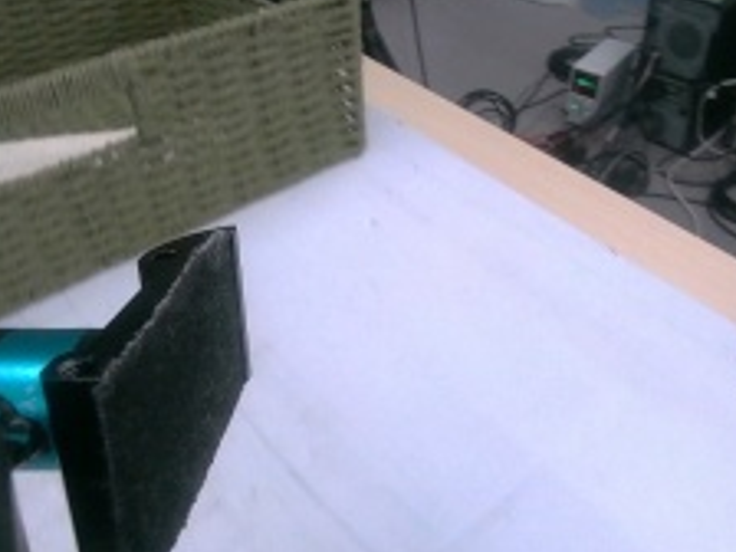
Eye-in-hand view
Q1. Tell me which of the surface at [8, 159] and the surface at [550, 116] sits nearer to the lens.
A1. surface at [8, 159]

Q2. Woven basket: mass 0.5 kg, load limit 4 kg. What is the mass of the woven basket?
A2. 0.5 kg

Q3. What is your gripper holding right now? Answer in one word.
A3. Nothing

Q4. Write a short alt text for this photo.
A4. A black gripper finger beside a woven green basket on a table with a pale covering.

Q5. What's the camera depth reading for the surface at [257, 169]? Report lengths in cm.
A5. 46.0

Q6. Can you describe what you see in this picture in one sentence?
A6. A black gripper finger with a shiny teal part is over a pale-covered table with a woven olive-green basket on it, while cables and electronic equipment sit in the background beyond the table's wooden edge.

